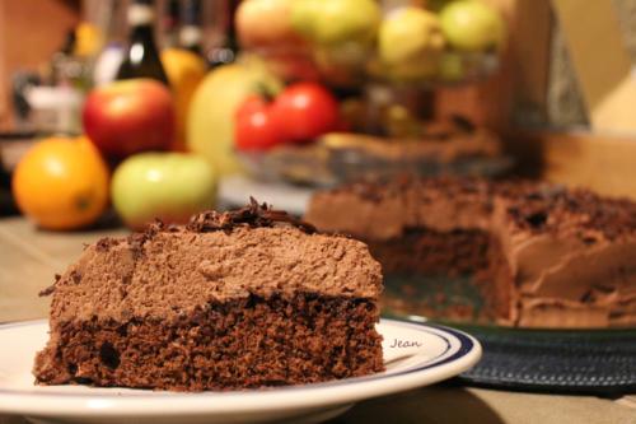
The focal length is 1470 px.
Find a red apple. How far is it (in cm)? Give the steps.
Position in the image: (130, 117)
Opposite edges: (83, 121), (173, 113)
Span in pixels = √((173 − 83)² + (121 − 113)²) = 90 px
Actual span ≈ 7.7 cm
Distance from the camera = focal length × actual span ÷ span in pixels = 1470 × 7.7 ÷ 90 = 125.8 cm
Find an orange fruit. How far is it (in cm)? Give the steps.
Position in the image: (61, 183)
Opposite edges: (13, 186), (107, 181)
Span in pixels = √((107 − 13)² + (186 − 181)²) = 94 px
Actual span ≈ 8.0 cm
Distance from the camera = focal length × actual span ÷ span in pixels = 1470 × 8.0 ÷ 94 = 125.1 cm
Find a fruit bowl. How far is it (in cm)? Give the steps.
Position in the image: (377, 158)
Opposite edges: (244, 166), (509, 158)
Span in pixels = √((509 − 244)² + (166 − 158)²) = 265 px
Actual span ≈ 22.3 cm
Distance from the camera = focal length × actual span ÷ span in pixels = 1470 × 22.3 ÷ 265 = 123.7 cm
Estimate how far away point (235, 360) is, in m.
0.762
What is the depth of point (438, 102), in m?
1.482
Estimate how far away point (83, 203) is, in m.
1.250
